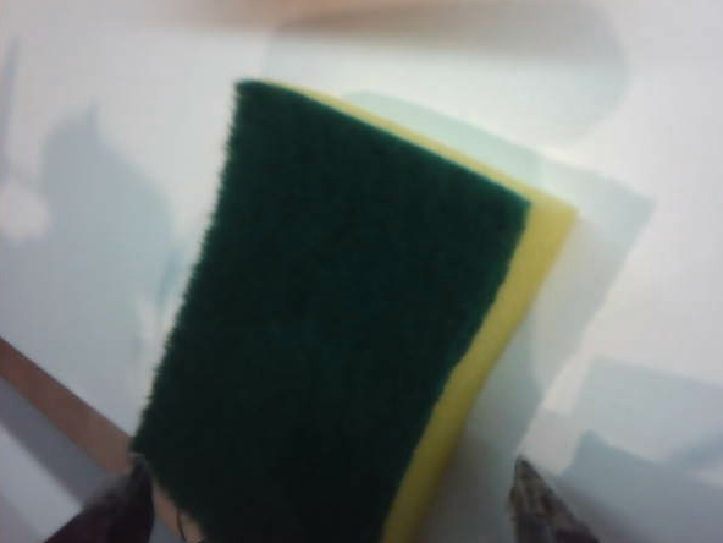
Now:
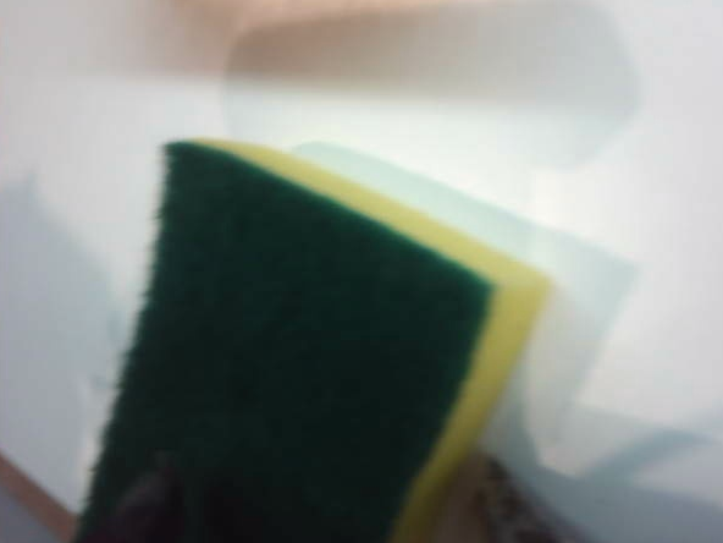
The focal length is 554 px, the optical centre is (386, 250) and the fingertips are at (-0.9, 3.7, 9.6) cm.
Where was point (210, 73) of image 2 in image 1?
[267, 29]
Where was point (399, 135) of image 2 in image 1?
[440, 84]
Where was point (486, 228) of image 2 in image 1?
[515, 166]
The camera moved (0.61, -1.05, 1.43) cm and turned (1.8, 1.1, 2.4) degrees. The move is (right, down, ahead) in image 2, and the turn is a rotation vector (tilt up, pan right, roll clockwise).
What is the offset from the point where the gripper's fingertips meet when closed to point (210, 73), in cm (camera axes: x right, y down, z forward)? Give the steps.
Same point in image 1: (267, 29)
Lens distortion: small
With the camera's turn undone = (267, 29) rotated by (-1.8, -1.1, -2.4) degrees = (249, 53)
Disparity in x = 249 - 210 = 39 px
Pixels from centre = 249 - 386 = -137 px
Depth = (focal length * move right - pixels from centre * move ahead) / disparity = (554 * 0.61 - (-137) * 1.43) / 39 = (337.94 - (-195.91)) / 39 = 533.85 / 39 = 13.7 cm
Right of the camera = (x - centre x) * depth / focal length = (210 - 386) * 13.7 / 554 = -4.4 cm
Down from the camera = (y - centre y) * depth / focal length = (73 - 250) * 13.7 / 554 = -4.4 cm
Offset = (right, down, depth) - fingertips = (-4.4, -4.4, 13.7) - (-0.9, 3.7, 9.6) = (-3.5, -8.1, 4.1) cm
Between the fingers? no
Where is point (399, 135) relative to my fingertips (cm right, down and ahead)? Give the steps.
Same point in image 1: (440, 84)
Lens distortion: small
With the camera's turn undone = (440, 84) rotated by (-1.8, -1.1, -2.4) degrees = (422, 101)
Disparity in y = 101 - 135 = -34 px
Pixels from centre = 101 - 250 = -149 px
Depth = (focal length * move down - pixels from centre * move ahead) / disparity = (554 * (-1.05) - (-149) * 1.43) / (-34) = (-581.7 - (-213.07)) / (-34) = -368.63 / (-34) = 10.8 cm
Right of the camera = (x - centre x) * depth / focal length = (399 - 386) * 10.8 / 554 = 0.3 cm
Down from the camera = (y - centre y) * depth / focal length = (135 - 250) * 10.8 / 554 = -2.2 cm
Offset = (right, down, depth) - fingertips = (0.3, -2.2, 10.8) - (-0.9, 3.7, 9.6) = (1.2, -5.9, 1.2) cm
Between the fingers? no
